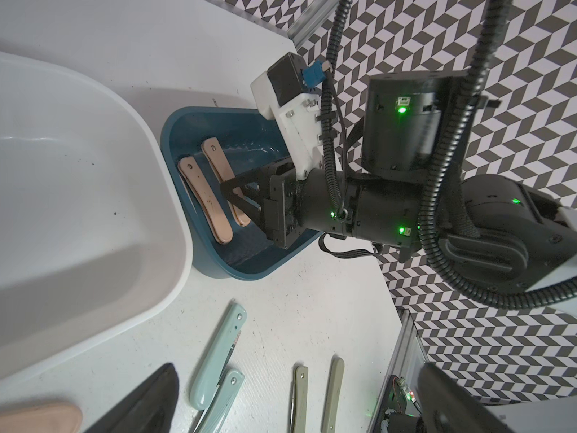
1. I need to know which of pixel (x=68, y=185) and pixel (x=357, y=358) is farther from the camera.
pixel (x=357, y=358)
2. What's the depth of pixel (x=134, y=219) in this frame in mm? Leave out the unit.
223
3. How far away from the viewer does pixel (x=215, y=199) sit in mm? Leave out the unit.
292
